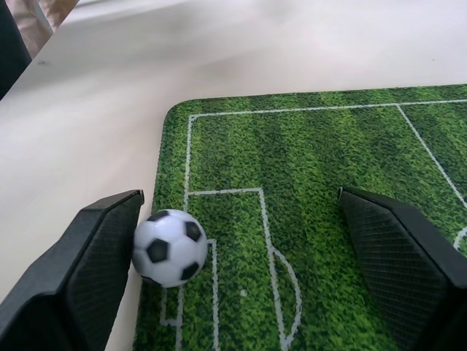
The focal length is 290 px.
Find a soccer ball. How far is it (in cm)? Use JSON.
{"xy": [171, 241], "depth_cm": 8.3}
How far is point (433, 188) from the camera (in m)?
0.111
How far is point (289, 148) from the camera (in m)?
0.128
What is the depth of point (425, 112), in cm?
14.0
